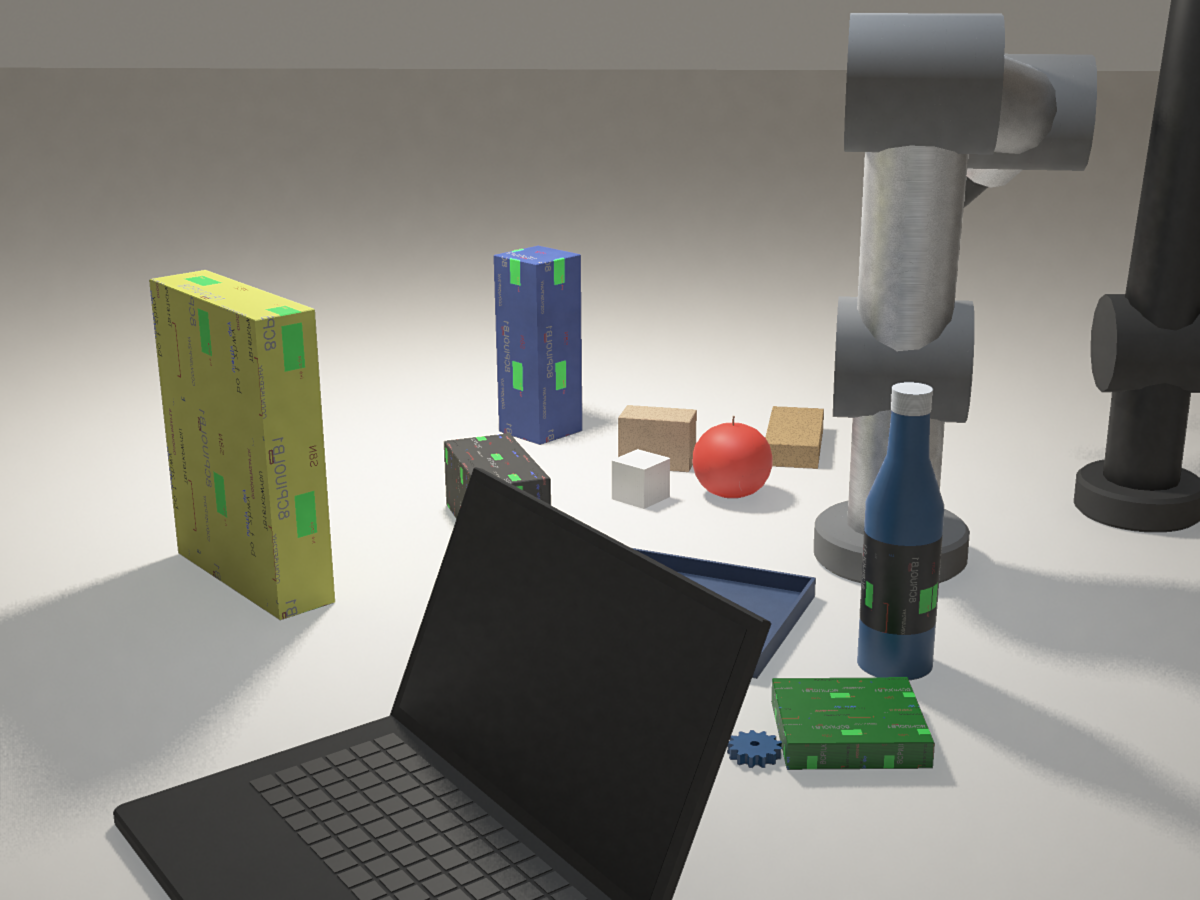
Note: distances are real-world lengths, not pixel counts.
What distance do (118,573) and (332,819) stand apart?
1.646 feet

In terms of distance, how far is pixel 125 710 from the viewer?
46.27 inches

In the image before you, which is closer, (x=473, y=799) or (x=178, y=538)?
(x=473, y=799)

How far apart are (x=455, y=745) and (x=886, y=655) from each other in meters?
0.354

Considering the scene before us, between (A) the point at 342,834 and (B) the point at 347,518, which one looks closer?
(A) the point at 342,834

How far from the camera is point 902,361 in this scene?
1.323 m

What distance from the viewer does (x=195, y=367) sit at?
4.385 ft

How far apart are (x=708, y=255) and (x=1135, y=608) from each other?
4.766 ft

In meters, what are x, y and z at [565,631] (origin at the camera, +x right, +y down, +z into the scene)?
(-0.023, 0.119, 1.011)

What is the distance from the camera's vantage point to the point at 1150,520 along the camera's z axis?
148.5cm

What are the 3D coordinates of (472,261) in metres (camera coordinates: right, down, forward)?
(-0.218, -0.323, 2.645)

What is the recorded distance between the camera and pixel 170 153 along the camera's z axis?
3.824 metres

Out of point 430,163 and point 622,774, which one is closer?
point 622,774

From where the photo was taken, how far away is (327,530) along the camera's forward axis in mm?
1329

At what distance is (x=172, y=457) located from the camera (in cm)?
141.8

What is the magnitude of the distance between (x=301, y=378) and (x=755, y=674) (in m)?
0.442

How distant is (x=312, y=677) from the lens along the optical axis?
4.014 ft
